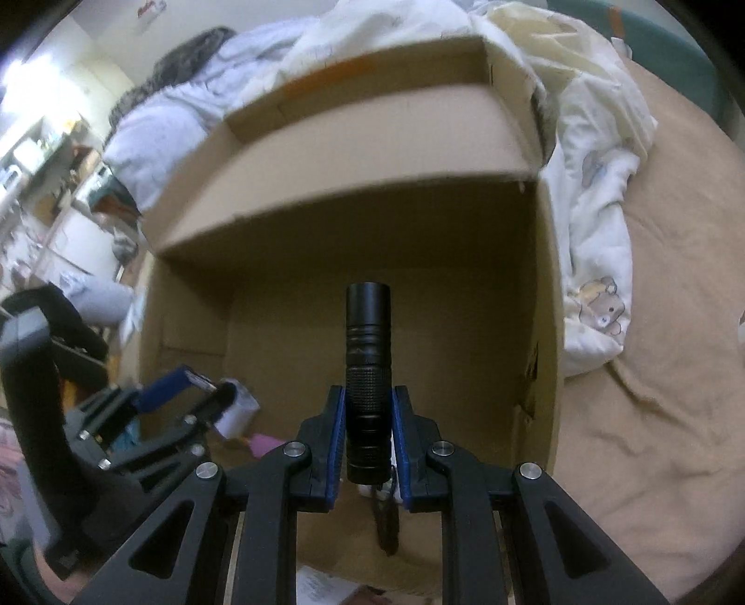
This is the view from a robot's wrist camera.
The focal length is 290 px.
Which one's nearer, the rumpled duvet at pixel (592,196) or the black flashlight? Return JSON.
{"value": "black flashlight"}
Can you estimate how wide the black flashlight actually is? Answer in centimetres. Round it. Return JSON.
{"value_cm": 2}
